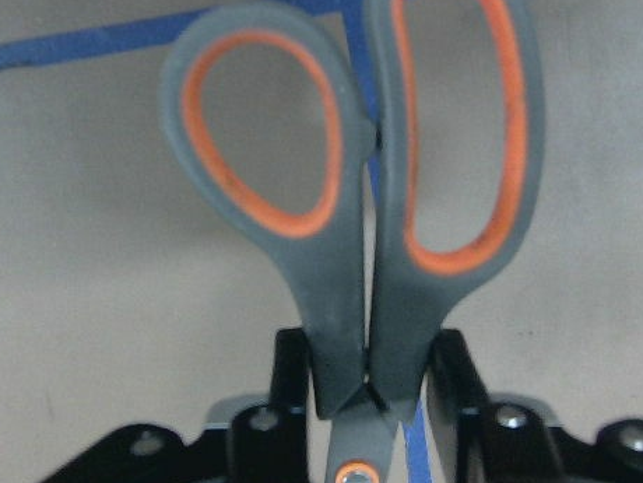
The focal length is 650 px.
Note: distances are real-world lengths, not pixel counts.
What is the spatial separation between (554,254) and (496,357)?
1.91 inches

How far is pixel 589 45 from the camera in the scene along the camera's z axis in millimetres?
238

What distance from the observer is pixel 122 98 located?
0.238 m

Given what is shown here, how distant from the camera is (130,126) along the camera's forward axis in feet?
0.790

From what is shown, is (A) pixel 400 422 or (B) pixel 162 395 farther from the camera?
(B) pixel 162 395

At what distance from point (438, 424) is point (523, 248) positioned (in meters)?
0.141

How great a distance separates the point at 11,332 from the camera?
0.845 ft

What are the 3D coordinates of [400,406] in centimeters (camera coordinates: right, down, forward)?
(1.8, 3.7, 14.7)

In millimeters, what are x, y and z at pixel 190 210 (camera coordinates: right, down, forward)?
(-51, -12, 250)

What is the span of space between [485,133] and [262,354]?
12.4 cm

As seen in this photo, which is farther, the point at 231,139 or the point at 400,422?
the point at 231,139

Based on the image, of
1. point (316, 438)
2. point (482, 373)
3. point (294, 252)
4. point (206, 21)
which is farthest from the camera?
point (482, 373)

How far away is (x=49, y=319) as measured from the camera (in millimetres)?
257

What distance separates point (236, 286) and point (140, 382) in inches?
2.22

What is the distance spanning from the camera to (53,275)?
0.831 feet

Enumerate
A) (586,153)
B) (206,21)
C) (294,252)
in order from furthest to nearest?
1. (586,153)
2. (206,21)
3. (294,252)

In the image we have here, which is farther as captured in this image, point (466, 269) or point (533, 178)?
point (533, 178)

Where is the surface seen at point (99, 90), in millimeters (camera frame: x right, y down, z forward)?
(-82, -56, 237)

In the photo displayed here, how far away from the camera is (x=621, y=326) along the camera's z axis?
0.883ft

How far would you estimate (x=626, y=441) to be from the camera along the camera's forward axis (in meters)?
0.105

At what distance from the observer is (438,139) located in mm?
245

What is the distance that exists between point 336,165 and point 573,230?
160 millimetres

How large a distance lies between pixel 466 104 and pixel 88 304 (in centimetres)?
16.6
